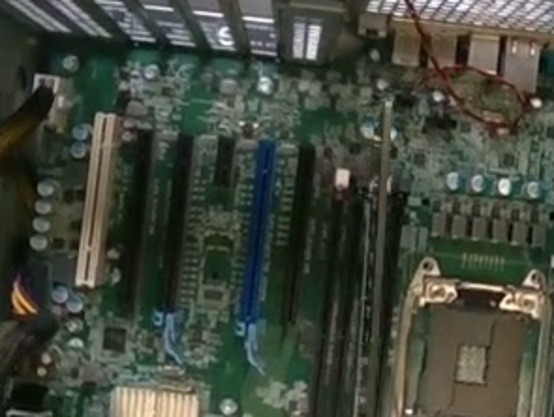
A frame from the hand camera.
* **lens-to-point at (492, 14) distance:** 32.2 centimetres
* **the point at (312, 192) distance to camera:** 37.6 centimetres
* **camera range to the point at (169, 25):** 33.3 centimetres
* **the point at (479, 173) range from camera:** 37.9 centimetres
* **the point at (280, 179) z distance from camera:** 38.0 centimetres
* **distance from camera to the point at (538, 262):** 37.8 centimetres
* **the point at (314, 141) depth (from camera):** 38.1 centimetres
